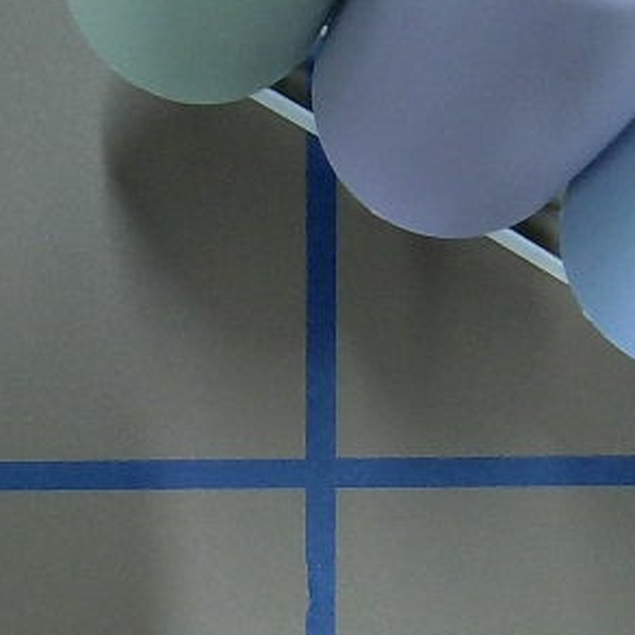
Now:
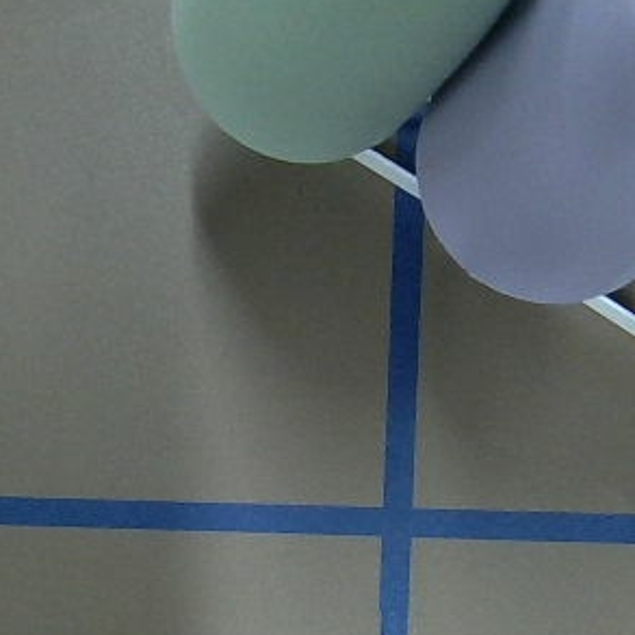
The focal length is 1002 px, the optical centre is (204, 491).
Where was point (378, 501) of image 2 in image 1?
[300, 453]
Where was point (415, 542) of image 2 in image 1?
[338, 493]
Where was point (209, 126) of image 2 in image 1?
[112, 78]
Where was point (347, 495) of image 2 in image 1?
[270, 447]
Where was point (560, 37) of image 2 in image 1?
out of view
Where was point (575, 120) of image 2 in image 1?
[443, 32]
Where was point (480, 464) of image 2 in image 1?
[402, 412]
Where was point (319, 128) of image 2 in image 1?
[208, 64]
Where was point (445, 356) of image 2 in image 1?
[363, 303]
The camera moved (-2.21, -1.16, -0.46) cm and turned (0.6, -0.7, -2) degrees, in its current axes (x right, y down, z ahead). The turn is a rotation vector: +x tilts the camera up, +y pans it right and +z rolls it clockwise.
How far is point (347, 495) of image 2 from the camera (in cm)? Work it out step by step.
Same point in image 1: (270, 447)
Lens distortion: small
With the camera's turn undone = (270, 447) rotated by (-0.6, 0.7, 2) degrees = (284, 460)
Shift in x = 284 - 347 = -63 px
Pixels from centre = 284 - 204 = 80 px
Depth = (focal length * move right - pixels from centre * move ahead) / shift = (1002 * (-2.21) - 80 * (-0.46)) / (-63) = (-2214.42 - (-36.8)) / (-63) = -2177.62 / (-63) = 34.6 cm
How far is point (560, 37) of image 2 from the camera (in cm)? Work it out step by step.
Same point in image 1: out of view, so can't triangulate
Estimated depth: about 19.7 cm
